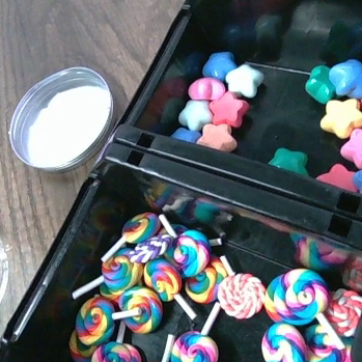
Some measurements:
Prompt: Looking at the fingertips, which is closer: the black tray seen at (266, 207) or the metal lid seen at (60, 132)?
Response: The black tray.

